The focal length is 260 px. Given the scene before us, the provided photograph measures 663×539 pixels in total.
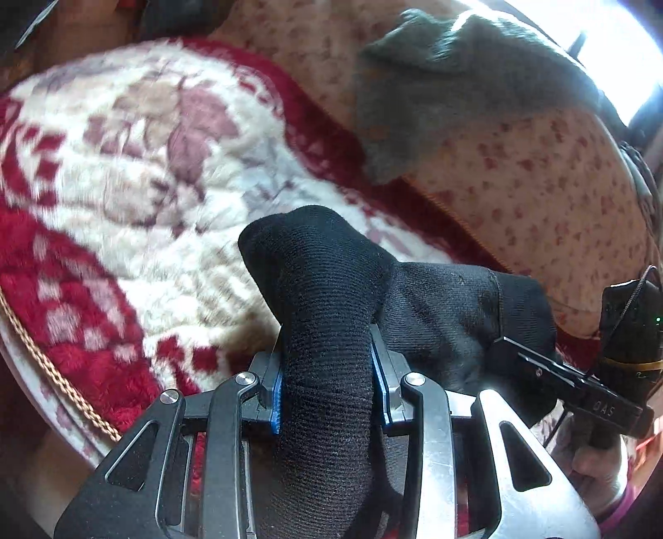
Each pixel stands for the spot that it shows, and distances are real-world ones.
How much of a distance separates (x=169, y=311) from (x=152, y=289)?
25 millimetres

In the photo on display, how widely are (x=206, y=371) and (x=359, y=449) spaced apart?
0.118 meters

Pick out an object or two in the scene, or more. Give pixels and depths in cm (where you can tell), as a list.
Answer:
- grey garment (456, 74): 31.7 cm
- black knit pants (327, 299): 9.9 cm
- flowered bolster (538, 174)

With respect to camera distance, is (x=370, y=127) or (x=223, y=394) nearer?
(x=223, y=394)

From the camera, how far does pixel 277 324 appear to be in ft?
0.606

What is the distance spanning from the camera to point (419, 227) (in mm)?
402

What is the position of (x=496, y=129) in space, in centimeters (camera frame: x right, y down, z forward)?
(33.8, -28.4, 37.1)

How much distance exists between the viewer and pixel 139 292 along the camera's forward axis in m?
0.156

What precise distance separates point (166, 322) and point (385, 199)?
0.362 meters

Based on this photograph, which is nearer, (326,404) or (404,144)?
(326,404)

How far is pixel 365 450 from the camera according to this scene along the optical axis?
0.069 meters

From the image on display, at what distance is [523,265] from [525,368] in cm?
43.7

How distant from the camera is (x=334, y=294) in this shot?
3.94 inches

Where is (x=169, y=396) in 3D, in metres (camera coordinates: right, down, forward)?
(-0.053, 0.042, 0.066)

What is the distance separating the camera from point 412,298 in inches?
6.04

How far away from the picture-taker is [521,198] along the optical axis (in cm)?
39.7

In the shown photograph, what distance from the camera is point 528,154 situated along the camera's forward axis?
1.207 ft

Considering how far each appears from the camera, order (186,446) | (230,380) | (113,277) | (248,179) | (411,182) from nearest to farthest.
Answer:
(186,446) → (230,380) → (113,277) → (248,179) → (411,182)
